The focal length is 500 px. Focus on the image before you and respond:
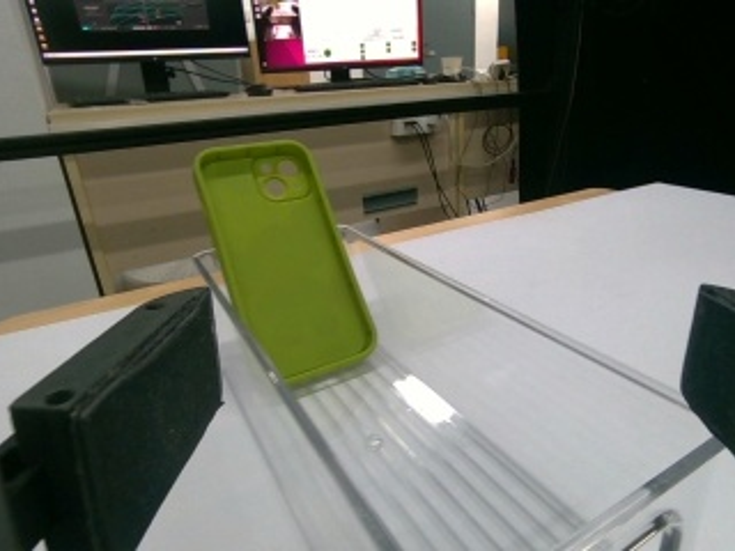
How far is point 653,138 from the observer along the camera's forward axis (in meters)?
1.29

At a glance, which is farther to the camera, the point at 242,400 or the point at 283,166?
the point at 283,166

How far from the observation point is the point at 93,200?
4.296ft

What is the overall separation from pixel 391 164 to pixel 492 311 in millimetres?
1489

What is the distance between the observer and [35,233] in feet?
4.09

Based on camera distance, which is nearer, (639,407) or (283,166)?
(639,407)

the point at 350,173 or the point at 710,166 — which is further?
the point at 350,173

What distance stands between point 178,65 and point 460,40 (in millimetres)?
1927

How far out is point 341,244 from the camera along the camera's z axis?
31.5 centimetres

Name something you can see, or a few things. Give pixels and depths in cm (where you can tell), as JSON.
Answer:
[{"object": "lime-green phone", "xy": [285, 262], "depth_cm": 30.9}, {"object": "long clear plastic tray", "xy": [449, 448]}]

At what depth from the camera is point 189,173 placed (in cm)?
138.5

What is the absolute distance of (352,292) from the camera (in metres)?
0.31

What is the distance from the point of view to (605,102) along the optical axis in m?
1.42

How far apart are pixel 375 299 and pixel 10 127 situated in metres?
1.23

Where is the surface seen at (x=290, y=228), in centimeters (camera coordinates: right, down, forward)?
(-4.8, -3.0, 31.8)

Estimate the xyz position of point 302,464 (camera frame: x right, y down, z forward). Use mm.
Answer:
(-21, 62, 163)

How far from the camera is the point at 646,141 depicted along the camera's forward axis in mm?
1313

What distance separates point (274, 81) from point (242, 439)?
5.875ft
